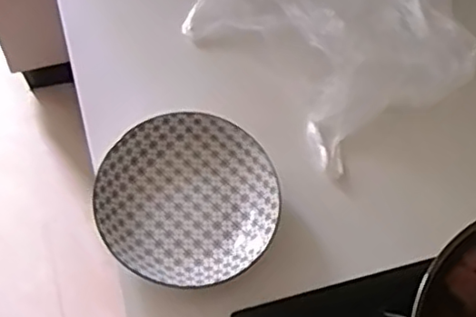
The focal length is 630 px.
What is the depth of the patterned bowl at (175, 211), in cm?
71.7
